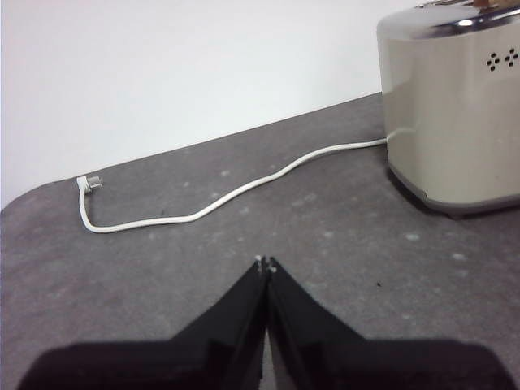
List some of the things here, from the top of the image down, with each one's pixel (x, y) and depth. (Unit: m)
1. cream toaster: [450, 70]; 0.282 m
2. white power cord: [86, 185]; 0.698 m

